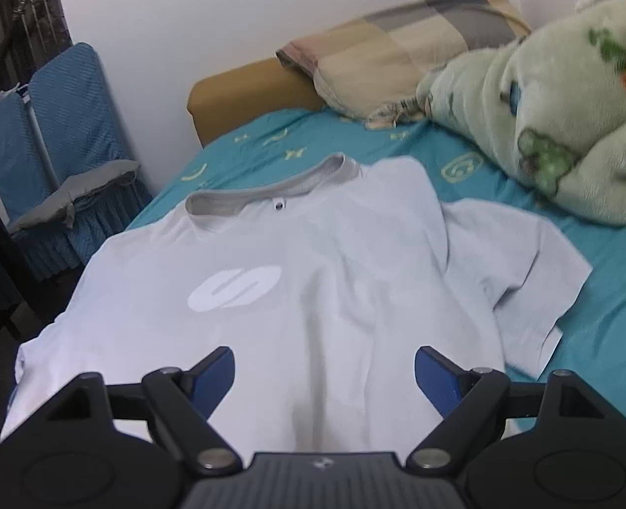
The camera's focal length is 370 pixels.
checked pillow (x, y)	[408, 43]
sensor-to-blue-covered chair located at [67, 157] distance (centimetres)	115.0
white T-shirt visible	Yes.
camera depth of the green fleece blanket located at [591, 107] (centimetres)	26.4
